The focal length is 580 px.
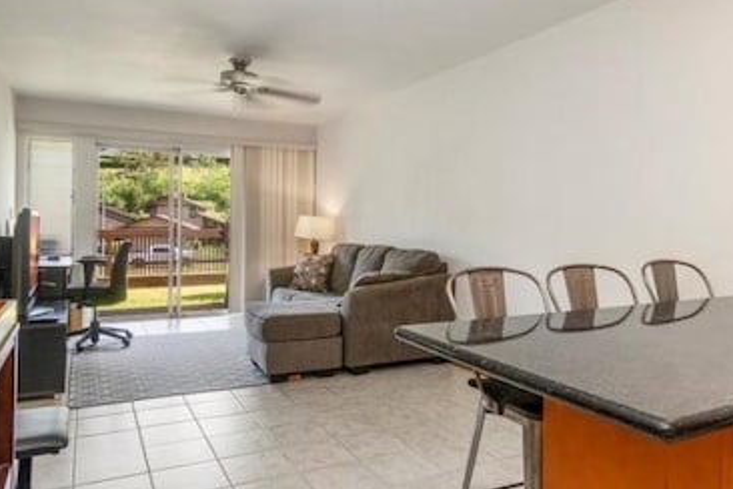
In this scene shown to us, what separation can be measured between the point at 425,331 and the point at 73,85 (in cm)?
530

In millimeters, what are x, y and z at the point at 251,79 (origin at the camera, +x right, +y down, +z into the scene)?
(-925, -1344, 4696)

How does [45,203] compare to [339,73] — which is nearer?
[339,73]

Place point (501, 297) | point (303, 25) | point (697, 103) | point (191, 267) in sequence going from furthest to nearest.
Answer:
1. point (191, 267)
2. point (303, 25)
3. point (697, 103)
4. point (501, 297)

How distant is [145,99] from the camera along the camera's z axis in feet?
20.5

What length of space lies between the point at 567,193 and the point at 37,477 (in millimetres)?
3288

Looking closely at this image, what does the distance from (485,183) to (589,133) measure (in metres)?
1.09

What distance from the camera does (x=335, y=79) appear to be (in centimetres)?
530

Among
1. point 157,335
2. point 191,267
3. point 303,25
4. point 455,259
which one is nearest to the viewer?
point 303,25

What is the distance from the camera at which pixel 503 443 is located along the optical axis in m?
3.11

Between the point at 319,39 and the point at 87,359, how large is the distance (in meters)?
3.23

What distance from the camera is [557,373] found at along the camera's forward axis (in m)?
1.28

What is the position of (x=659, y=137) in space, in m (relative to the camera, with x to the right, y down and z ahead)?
(1.62, -0.59, 3.12)

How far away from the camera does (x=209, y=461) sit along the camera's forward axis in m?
2.97

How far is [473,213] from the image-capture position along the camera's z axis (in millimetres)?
4706

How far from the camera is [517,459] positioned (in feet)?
9.59

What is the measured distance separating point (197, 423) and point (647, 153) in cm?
301

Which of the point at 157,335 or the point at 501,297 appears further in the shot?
the point at 157,335

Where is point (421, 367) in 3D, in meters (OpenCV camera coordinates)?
(0.45, 0.98, 4.75)

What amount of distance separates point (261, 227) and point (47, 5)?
13.3 feet

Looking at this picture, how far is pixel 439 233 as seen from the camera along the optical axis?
5.17 m

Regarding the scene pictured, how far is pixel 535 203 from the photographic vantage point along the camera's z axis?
4.01 metres
